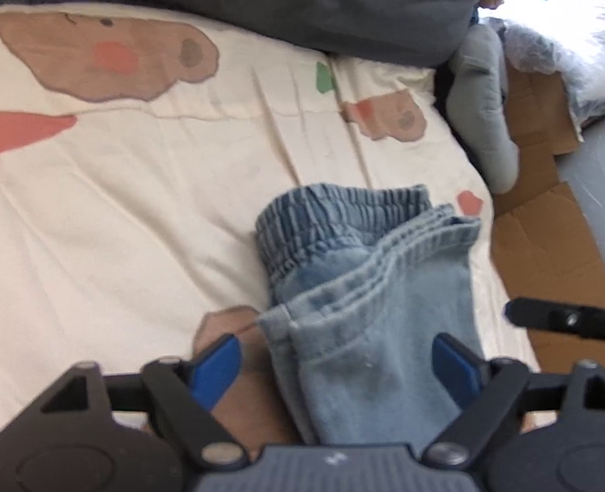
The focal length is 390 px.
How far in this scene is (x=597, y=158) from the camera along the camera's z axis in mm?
604

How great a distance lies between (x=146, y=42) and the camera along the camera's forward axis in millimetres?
254

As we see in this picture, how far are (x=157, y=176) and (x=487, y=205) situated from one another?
1.632ft

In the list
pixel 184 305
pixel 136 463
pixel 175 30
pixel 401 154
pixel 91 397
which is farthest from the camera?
pixel 401 154

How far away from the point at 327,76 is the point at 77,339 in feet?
1.306

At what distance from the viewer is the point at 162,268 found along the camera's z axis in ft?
0.651

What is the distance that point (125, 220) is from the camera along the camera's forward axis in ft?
0.636

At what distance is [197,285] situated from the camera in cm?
20.9

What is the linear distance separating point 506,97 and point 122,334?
770 millimetres

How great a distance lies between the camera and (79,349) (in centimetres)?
14.2

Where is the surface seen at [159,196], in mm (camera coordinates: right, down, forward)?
(-84, -28, 215)

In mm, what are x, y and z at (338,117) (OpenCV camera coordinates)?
(38, -140, 407)

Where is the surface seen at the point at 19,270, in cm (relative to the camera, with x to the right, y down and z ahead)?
(-12.3, 1.1, 13.3)

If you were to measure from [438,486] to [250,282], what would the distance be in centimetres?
19.5

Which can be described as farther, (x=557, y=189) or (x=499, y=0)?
(x=557, y=189)

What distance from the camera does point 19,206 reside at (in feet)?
0.485

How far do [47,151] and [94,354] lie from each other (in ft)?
0.364

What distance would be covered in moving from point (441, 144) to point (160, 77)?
385mm

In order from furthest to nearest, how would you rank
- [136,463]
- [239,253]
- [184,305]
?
[239,253] > [184,305] > [136,463]

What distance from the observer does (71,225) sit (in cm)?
16.8

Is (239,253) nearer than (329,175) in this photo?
Yes

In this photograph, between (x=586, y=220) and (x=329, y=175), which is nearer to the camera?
(x=329, y=175)

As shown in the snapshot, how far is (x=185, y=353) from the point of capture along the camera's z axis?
183 millimetres
